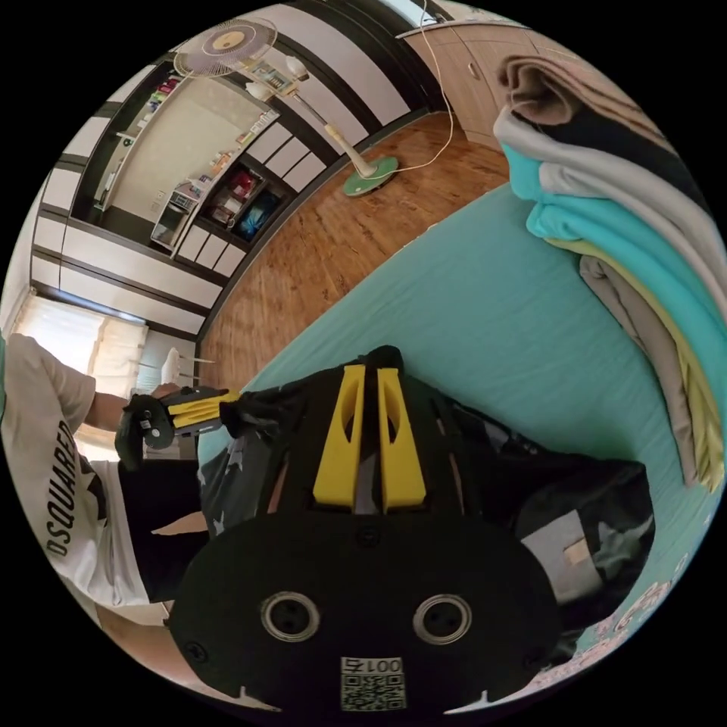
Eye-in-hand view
depth of pixel (x=519, y=371): 14.8 centimetres
sensor-to-pixel (x=411, y=486) distance: 6.2 centimetres
pixel (x=371, y=215) depth estimate: 114.5 centimetres
measured depth of pixel (x=236, y=313): 201.3 centimetres
pixel (x=469, y=374) depth estimate: 17.0 centimetres
estimated depth of pixel (x=542, y=303): 14.3 centimetres
sensor-to-pixel (x=244, y=260) distance: 202.2 centimetres
